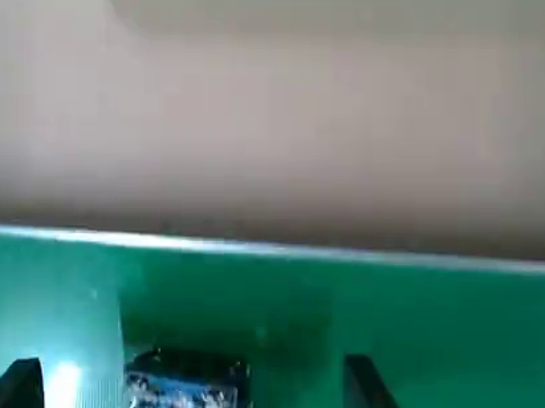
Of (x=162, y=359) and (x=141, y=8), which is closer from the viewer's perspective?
(x=162, y=359)

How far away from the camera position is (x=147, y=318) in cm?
17.0

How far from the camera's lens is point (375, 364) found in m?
0.16

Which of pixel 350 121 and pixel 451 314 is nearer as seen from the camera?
pixel 451 314

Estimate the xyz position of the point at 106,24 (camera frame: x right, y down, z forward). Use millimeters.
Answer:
(-81, -88, 242)

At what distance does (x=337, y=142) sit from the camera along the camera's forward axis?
233 millimetres

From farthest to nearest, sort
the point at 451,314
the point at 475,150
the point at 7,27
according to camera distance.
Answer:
the point at 7,27 → the point at 475,150 → the point at 451,314

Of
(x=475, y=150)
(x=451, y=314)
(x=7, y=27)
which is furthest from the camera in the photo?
(x=7, y=27)

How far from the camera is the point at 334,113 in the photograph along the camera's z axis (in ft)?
0.76

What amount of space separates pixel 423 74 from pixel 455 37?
0.02 metres

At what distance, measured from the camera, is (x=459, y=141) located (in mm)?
228

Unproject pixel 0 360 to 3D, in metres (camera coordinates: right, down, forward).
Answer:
(-0.095, 0.055, 0.174)

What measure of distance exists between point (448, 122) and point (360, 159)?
41 mm

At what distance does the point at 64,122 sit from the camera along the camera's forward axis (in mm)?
245

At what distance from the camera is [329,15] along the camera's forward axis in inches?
9.16

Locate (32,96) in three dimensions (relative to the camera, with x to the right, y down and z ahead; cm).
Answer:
(-12.1, -5.4, 24.7)

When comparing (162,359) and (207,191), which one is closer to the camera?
(162,359)

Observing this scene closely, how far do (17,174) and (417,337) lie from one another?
0.20 meters

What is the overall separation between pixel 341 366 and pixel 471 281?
0.05 meters

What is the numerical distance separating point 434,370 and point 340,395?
0.03 meters

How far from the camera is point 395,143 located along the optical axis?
23.1cm

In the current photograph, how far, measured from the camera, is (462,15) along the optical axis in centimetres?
22.7

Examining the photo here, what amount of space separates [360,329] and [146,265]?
0.07 metres
